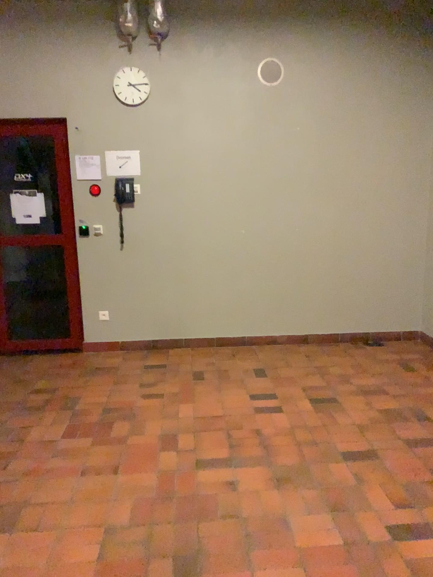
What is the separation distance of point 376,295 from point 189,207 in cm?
197

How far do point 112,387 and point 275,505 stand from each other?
1.76 meters

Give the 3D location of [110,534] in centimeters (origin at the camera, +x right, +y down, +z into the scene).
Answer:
(-46, 110, 208)

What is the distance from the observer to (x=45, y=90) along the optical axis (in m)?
4.08

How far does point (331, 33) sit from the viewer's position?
412 cm

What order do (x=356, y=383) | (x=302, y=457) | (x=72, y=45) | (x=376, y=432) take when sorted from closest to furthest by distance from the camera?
1. (x=302, y=457)
2. (x=376, y=432)
3. (x=356, y=383)
4. (x=72, y=45)

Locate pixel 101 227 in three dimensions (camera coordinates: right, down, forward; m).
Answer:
(-1.03, -0.49, 4.32)

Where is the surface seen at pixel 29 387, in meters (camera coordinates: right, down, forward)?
(-1.42, 0.80, 3.66)

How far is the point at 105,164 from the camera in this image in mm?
4211

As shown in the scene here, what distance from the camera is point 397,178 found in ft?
14.4

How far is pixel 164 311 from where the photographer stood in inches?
178

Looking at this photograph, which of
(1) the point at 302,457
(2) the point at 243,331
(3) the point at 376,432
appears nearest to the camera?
(1) the point at 302,457

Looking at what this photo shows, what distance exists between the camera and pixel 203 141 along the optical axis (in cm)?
424

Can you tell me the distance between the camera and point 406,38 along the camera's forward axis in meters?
4.18

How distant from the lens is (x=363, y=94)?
4.23 metres

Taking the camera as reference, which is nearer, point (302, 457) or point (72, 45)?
point (302, 457)

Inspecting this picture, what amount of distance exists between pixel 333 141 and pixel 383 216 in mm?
829

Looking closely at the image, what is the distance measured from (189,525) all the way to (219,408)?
119 cm

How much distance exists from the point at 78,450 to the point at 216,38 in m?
3.40

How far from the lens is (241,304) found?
14.9 feet

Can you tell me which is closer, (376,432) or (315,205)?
(376,432)

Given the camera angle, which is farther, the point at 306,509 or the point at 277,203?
the point at 277,203

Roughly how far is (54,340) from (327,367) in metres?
2.54
